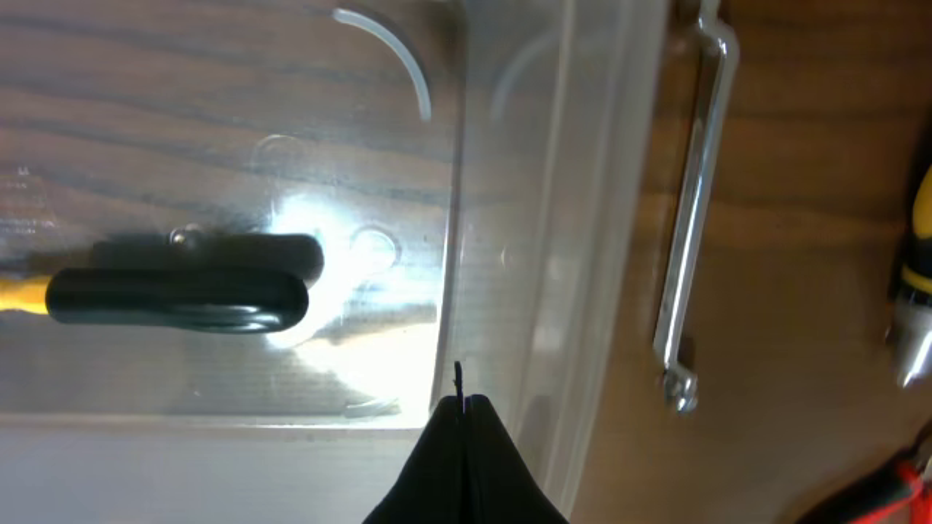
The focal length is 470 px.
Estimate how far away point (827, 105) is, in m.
0.152
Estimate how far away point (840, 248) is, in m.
0.176
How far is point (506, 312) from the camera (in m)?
0.178
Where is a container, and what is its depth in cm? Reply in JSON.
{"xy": [211, 118], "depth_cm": 14.2}
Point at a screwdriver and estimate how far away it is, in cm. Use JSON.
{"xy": [214, 300], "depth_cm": 15.4}
